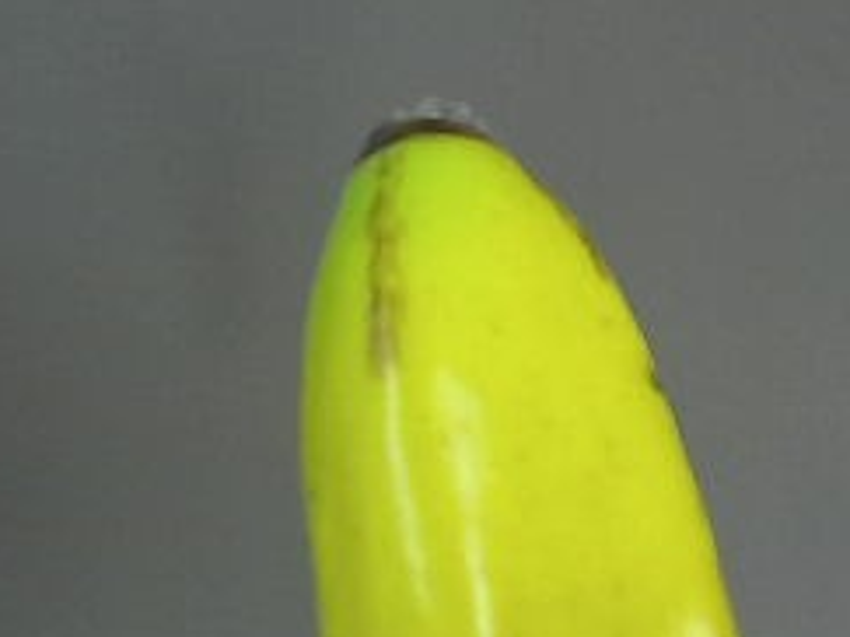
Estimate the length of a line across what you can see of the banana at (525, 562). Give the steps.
True size ≈ 3.9 cm
Opposite edges: (319, 590), (710, 537)
Apparent size = sqrt((710 - 319)^2 + (590 - 537)^2) = 395 px
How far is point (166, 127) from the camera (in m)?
0.486
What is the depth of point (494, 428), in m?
0.154
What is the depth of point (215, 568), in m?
0.504
